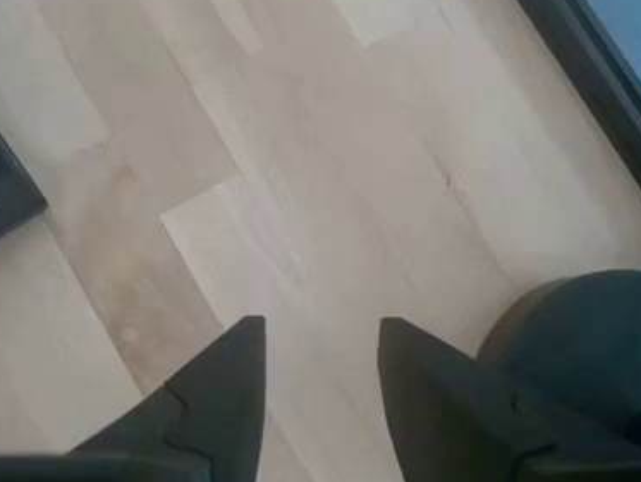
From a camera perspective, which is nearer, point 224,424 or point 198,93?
point 224,424

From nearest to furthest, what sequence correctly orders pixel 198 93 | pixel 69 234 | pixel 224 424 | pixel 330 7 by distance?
pixel 224 424, pixel 69 234, pixel 198 93, pixel 330 7

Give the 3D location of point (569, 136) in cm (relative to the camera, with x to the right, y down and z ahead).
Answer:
(13.6, -5.7, 31.9)

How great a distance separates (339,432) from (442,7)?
235 mm

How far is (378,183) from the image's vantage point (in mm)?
291

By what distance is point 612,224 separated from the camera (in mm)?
311

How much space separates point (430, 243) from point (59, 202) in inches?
7.20

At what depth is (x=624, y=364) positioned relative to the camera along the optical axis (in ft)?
0.874

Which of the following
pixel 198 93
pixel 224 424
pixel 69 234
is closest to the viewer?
pixel 224 424

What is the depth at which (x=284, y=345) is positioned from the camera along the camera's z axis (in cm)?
26.2

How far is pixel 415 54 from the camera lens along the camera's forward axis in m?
0.312

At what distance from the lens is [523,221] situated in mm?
301

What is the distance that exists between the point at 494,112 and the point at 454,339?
126 mm

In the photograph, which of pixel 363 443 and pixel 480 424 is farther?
pixel 363 443

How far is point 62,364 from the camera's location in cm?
24.2

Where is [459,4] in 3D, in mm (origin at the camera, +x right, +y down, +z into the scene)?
(78, -133, 325)

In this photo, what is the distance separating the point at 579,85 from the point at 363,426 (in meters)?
0.222

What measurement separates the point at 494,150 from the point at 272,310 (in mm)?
147

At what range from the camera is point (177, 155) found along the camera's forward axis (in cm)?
27.4

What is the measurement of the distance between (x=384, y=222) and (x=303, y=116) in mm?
69

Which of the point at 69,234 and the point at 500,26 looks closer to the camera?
the point at 69,234

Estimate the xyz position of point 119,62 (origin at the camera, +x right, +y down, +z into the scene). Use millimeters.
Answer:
(-102, -90, 278)

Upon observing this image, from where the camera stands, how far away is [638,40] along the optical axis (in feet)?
4.086
